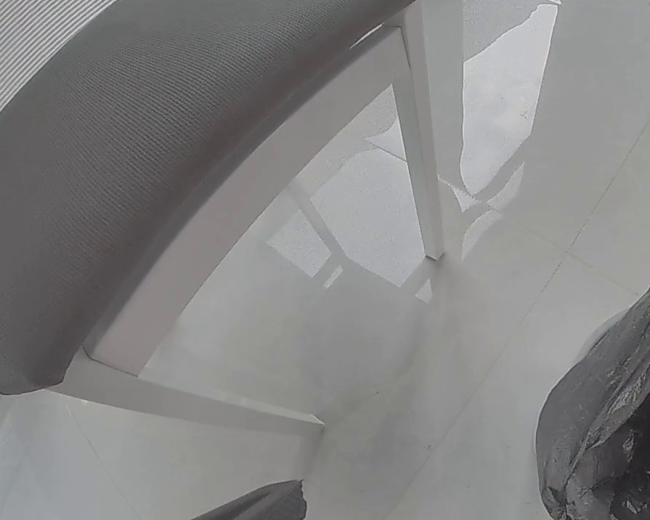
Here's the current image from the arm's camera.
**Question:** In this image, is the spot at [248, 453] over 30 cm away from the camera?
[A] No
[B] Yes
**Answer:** B

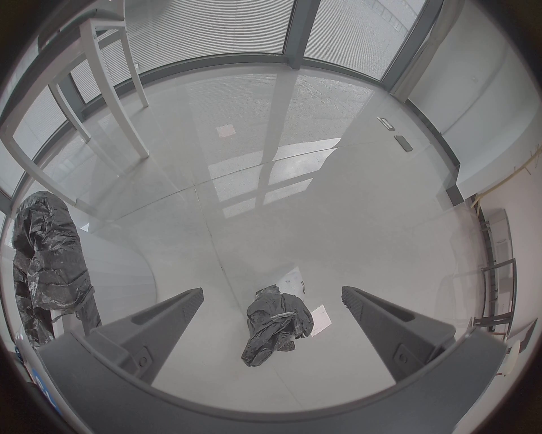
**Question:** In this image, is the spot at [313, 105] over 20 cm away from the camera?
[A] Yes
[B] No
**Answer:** A

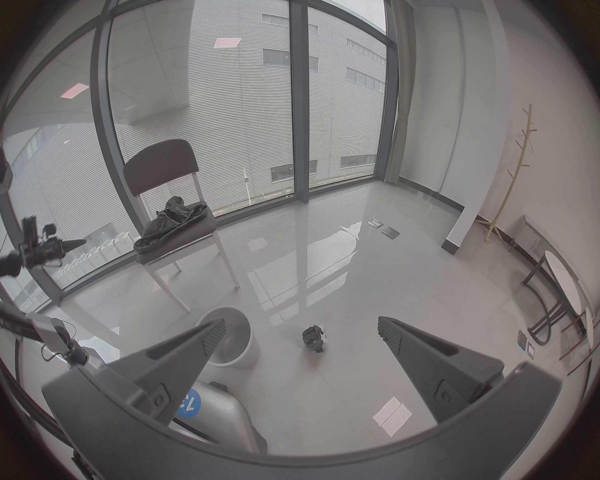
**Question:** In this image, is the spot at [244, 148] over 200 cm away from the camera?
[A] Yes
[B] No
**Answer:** B

